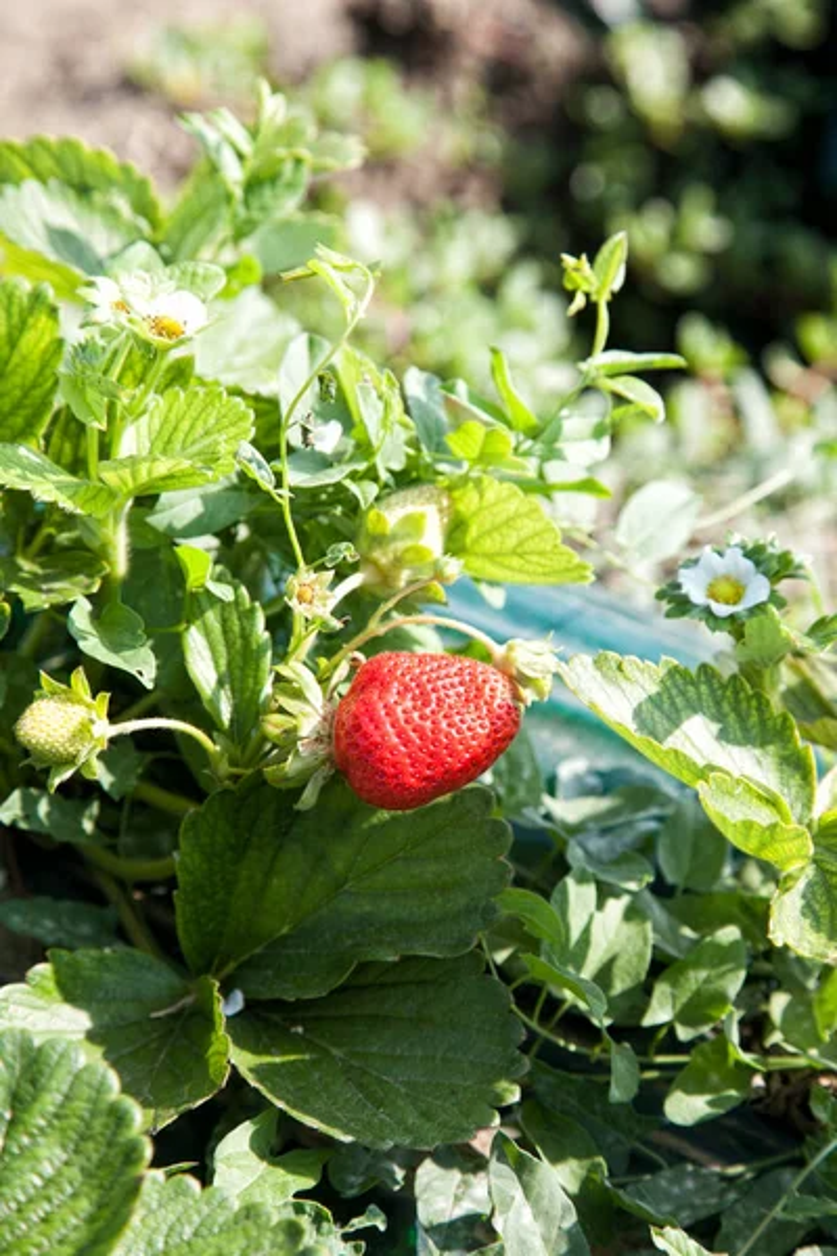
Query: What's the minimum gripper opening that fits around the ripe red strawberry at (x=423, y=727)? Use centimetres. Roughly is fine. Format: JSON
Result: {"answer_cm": 3}
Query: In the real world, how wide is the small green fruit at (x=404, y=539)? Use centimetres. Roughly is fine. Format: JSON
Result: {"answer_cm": 2}
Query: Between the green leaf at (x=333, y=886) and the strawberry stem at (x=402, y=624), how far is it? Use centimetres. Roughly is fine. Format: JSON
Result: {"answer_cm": 6}
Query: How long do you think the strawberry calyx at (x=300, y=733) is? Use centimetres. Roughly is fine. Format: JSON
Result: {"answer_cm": 3}
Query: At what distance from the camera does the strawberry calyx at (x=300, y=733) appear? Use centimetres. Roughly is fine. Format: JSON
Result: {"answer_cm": 46}
